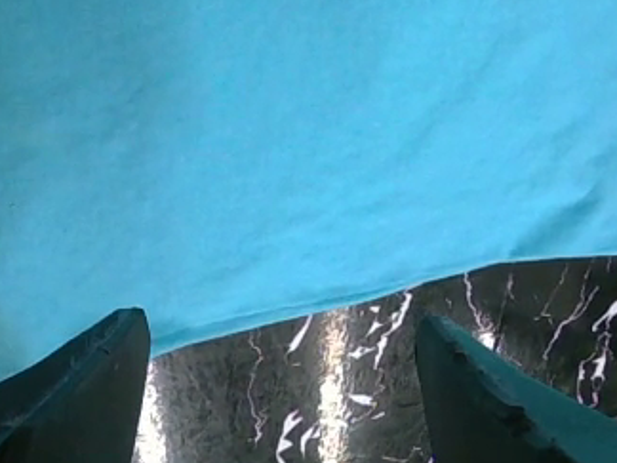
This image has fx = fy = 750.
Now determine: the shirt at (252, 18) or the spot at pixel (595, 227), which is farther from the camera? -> The spot at pixel (595, 227) sits farther back.
